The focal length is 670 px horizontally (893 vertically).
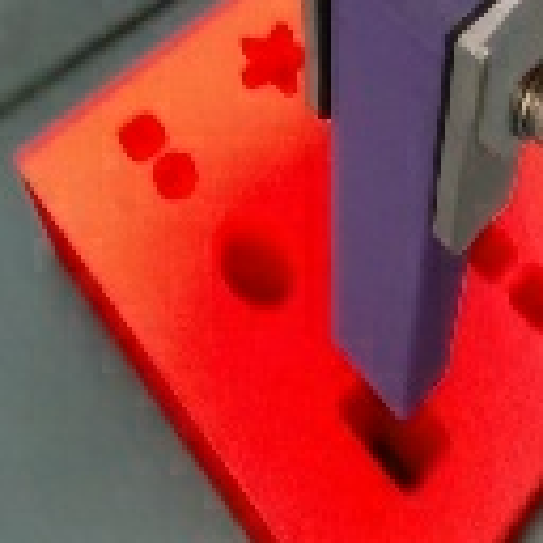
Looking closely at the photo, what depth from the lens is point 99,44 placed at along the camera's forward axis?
0.415 m

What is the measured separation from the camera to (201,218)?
0.929ft

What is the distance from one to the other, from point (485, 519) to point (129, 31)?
0.313 metres

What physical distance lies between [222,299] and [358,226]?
0.352 feet

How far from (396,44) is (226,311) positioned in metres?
0.149

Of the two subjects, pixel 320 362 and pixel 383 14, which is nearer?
pixel 383 14

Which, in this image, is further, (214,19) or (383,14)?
(214,19)

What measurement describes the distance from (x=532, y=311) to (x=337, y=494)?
105 mm

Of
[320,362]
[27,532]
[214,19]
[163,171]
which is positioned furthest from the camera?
[214,19]

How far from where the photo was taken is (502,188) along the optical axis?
13.7cm

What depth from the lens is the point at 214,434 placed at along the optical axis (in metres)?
0.238

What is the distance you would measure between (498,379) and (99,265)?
0.524 feet

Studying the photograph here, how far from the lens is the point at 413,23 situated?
12.0 cm

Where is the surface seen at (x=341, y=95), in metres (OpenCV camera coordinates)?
(0.016, -0.029, 0.148)

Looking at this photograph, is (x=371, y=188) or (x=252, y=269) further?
(x=252, y=269)

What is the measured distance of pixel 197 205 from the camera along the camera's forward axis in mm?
287

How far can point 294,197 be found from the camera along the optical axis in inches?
11.15

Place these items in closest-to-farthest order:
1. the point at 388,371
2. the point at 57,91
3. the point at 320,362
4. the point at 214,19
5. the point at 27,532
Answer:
the point at 388,371, the point at 320,362, the point at 27,532, the point at 214,19, the point at 57,91

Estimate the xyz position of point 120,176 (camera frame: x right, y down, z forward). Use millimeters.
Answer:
(-64, -31, 298)

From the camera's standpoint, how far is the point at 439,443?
0.236 meters

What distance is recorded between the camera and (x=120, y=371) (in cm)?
31.2

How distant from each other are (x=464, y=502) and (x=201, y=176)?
151 mm

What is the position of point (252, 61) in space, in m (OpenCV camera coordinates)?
(-0.009, -0.078, 0.333)
